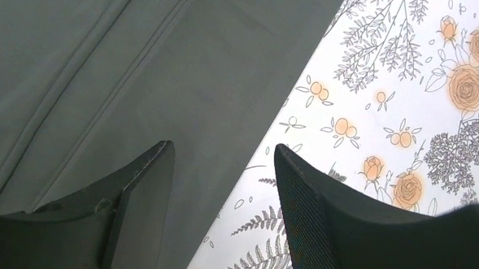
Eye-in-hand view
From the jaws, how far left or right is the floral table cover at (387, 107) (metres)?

right 0.133 metres

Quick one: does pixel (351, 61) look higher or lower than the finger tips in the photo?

higher

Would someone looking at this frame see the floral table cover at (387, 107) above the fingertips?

yes

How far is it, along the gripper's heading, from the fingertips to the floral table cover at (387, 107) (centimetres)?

8.6 centimetres

